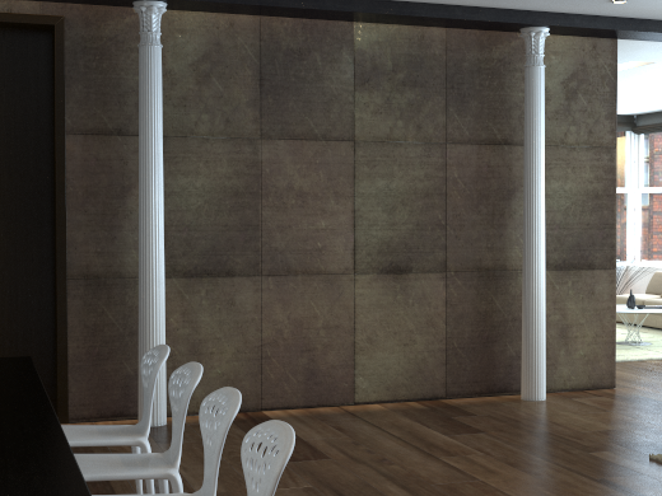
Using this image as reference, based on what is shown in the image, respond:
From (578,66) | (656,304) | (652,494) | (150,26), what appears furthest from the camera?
(656,304)

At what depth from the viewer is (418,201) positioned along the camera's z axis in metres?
8.69

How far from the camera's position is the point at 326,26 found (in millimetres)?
8433

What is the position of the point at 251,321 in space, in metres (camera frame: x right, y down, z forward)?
(-0.58, 0.54, 8.32)

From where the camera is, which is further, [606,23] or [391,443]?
[606,23]

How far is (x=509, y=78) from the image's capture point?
29.2ft

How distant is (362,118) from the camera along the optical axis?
28.0 ft

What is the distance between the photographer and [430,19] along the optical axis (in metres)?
8.32

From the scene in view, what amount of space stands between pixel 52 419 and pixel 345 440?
11.3 feet

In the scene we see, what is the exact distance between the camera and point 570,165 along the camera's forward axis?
9.08 metres

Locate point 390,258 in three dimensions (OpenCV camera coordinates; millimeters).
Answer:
(455, 83, 8636)

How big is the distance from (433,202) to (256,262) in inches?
57.9

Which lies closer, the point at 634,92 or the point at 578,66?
the point at 578,66

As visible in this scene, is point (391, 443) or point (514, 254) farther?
point (514, 254)

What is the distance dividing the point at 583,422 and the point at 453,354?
138cm

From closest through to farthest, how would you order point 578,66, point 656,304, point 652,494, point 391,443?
1. point 652,494
2. point 391,443
3. point 578,66
4. point 656,304

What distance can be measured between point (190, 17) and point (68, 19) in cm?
84

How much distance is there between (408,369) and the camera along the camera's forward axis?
343 inches

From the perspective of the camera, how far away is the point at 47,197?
8.10 metres

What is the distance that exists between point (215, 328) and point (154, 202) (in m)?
1.07

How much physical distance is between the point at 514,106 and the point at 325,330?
234cm

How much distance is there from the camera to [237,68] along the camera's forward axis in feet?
27.0

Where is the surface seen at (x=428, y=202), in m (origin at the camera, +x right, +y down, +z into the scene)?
(0.76, -0.35, 8.72)
